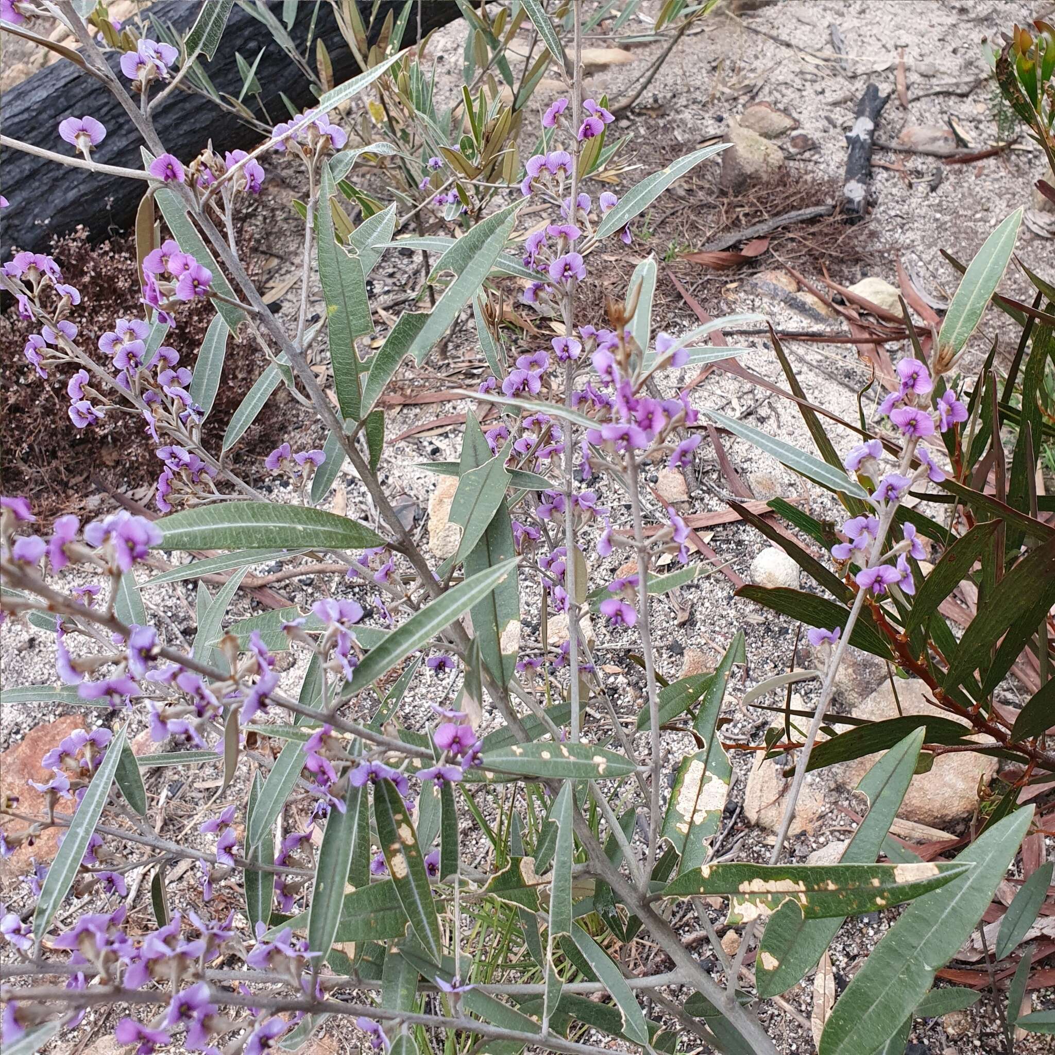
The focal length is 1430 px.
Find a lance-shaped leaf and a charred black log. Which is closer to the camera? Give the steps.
Lance-shaped leaf: at (812, 886), depth ~ 39.6 cm
Charred black log: at (861, 153), depth ~ 100.6 cm
Depths: 39.6 < 100.6
Closer: lance-shaped leaf
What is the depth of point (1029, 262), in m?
0.939
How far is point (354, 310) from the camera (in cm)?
42.2
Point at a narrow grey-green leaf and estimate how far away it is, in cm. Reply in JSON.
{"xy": [864, 847], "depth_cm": 43.4}
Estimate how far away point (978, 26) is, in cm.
116.6
